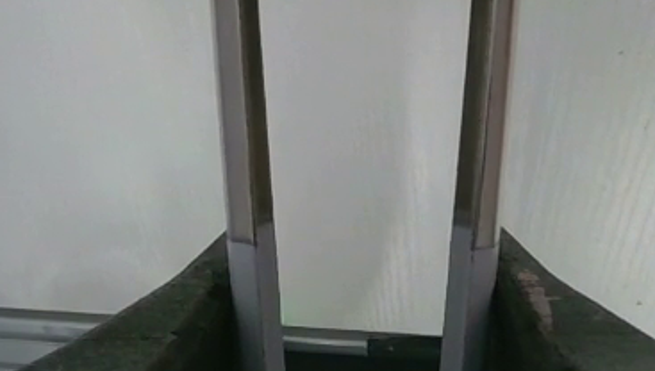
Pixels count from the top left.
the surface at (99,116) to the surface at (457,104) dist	12.6 centimetres
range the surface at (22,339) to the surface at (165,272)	10.6 centimetres
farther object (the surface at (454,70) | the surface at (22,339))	The surface at (22,339)
